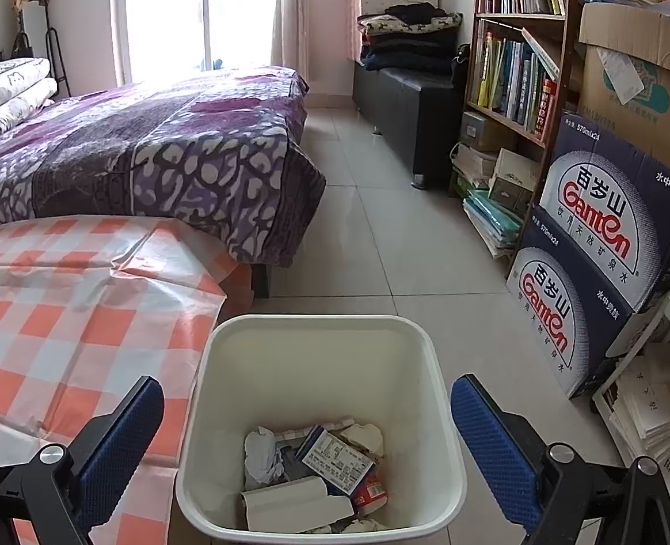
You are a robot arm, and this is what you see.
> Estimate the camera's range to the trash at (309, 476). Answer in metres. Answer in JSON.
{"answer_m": 0.413}
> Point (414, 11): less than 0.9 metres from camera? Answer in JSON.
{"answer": false}
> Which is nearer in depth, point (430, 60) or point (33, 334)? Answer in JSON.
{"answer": "point (33, 334)"}
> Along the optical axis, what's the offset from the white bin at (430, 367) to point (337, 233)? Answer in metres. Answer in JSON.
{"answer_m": 0.687}
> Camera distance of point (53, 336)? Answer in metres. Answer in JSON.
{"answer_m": 0.312}
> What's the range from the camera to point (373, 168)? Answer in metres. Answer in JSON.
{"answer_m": 1.442}
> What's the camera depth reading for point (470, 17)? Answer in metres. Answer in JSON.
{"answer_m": 1.312}
